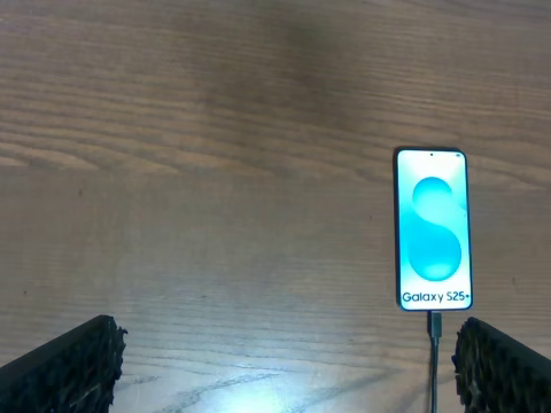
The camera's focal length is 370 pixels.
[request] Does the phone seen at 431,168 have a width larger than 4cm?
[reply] yes
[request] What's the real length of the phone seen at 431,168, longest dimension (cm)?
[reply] 15.7cm
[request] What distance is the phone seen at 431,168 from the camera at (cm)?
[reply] 36.9cm
